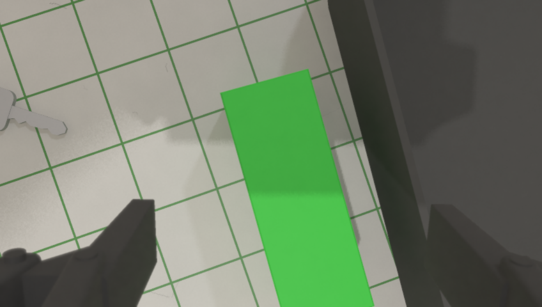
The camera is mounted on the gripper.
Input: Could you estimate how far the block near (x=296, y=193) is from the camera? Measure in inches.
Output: 7.8
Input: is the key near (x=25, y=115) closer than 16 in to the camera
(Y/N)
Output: Y.
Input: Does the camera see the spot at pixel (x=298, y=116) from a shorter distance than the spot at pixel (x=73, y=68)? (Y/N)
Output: Y.
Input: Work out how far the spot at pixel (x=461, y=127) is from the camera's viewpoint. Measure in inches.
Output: 9.9
